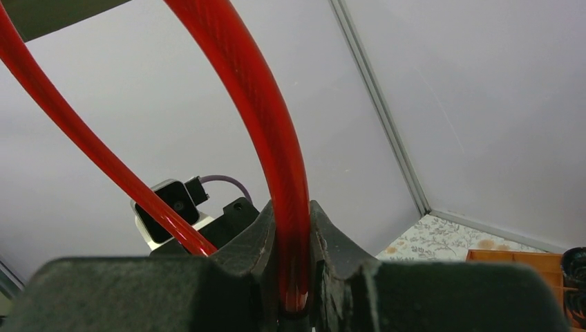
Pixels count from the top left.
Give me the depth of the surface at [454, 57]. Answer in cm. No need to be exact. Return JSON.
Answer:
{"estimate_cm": 65}
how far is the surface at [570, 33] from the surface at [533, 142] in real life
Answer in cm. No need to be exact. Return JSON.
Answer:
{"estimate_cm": 22}
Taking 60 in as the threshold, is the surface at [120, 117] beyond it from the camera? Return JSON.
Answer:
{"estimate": false}
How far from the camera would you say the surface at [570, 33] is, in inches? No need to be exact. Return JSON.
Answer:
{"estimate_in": 18}
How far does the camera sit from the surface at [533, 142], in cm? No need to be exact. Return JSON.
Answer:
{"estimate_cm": 60}
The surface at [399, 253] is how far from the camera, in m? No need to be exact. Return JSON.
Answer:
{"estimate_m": 0.90}
